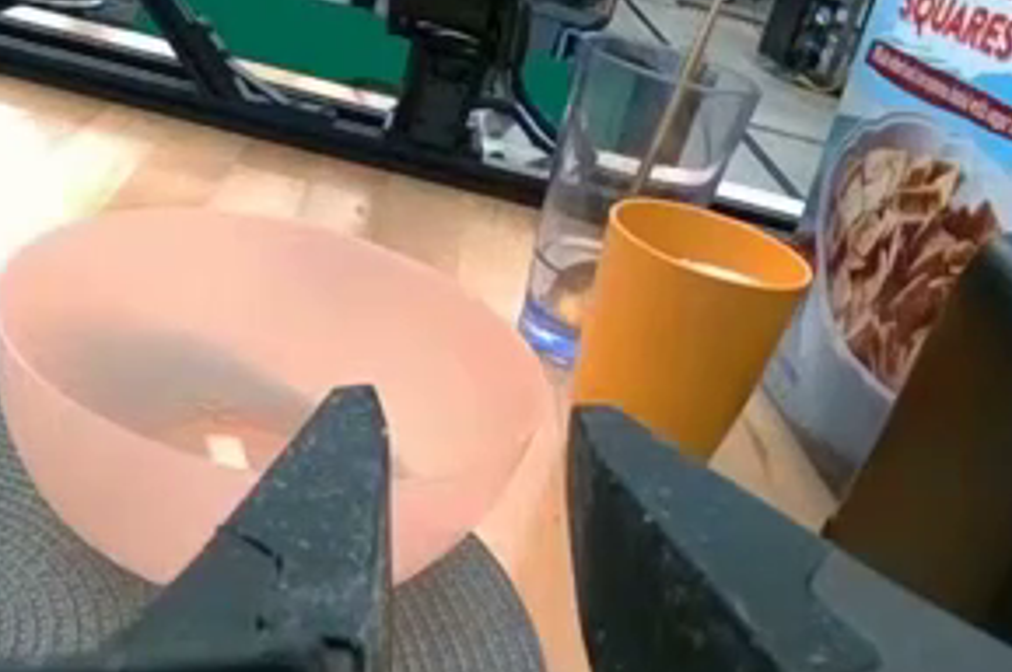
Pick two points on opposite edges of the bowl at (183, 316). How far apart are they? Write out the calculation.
Physical size ~ 16.7 cm
Opposite edges: (1, 395), (548, 395)
Apparent size = 548 - 1 = 547 px
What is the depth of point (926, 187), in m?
0.457
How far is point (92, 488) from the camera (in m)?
0.303
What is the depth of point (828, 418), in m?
0.497
